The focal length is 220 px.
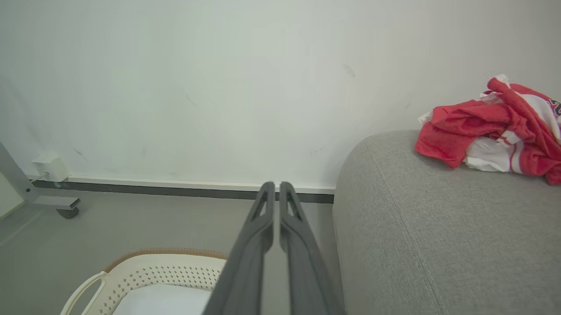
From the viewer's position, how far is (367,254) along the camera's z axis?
0.965 ft

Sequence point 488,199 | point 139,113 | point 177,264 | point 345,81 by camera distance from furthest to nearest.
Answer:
point 139,113 → point 345,81 → point 177,264 → point 488,199

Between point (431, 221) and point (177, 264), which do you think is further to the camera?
point (177, 264)

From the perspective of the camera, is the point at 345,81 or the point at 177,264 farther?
the point at 345,81

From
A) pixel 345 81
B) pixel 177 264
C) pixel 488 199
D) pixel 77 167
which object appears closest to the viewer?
pixel 488 199

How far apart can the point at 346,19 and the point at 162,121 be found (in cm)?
55.8

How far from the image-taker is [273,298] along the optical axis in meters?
0.500

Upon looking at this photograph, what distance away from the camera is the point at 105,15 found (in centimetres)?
48.5

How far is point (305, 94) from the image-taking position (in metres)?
0.549

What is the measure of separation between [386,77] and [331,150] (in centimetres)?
23.3

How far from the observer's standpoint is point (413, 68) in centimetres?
48.6

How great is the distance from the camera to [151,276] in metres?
0.468

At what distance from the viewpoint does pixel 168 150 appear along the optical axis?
699 millimetres

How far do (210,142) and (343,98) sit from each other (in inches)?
16.18

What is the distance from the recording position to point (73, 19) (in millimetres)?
493

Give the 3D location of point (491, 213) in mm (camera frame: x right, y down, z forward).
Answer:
(245, 44, 228)

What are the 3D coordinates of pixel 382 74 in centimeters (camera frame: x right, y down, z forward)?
(25.2, -24.1, 50.2)

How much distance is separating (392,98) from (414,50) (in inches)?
4.39

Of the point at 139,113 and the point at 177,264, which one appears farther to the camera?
the point at 139,113

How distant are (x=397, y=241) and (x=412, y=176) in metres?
0.110

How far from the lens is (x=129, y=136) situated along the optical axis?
681 mm

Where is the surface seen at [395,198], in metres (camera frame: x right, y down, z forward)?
(0.166, 0.034, 0.295)

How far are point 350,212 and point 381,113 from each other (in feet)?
1.056
